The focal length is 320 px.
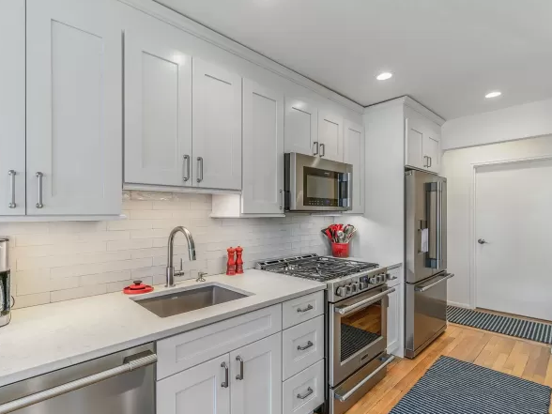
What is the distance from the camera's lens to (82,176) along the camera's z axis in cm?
137

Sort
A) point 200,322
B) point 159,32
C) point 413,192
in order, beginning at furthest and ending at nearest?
point 413,192
point 159,32
point 200,322

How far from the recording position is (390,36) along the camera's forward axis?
210cm

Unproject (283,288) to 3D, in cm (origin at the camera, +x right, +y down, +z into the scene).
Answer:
(4, 51, 201)

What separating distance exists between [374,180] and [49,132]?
9.47ft

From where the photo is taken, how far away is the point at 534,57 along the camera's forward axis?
2504 mm

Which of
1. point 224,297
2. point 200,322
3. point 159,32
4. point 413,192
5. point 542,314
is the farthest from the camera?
point 542,314

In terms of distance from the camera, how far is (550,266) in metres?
4.25

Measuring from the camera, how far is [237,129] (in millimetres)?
2085

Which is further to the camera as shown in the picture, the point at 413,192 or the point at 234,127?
the point at 413,192

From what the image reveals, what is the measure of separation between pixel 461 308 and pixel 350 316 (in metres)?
3.30

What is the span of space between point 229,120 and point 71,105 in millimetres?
930

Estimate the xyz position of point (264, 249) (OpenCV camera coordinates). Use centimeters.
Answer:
(-11, 36, 275)

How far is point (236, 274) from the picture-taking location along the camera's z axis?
7.82 ft

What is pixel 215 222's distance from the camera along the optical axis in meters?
2.37

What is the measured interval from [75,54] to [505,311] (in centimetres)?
551

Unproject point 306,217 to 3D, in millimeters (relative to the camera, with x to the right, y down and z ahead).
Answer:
(291, 103, 3234)

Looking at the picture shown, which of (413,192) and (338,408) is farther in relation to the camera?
(413,192)

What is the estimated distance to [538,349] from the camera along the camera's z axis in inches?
137

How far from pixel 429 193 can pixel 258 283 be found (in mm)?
2216

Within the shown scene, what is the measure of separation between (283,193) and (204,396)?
1466mm

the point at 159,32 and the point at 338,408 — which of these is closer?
the point at 159,32

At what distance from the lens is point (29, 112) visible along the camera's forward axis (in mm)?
1212
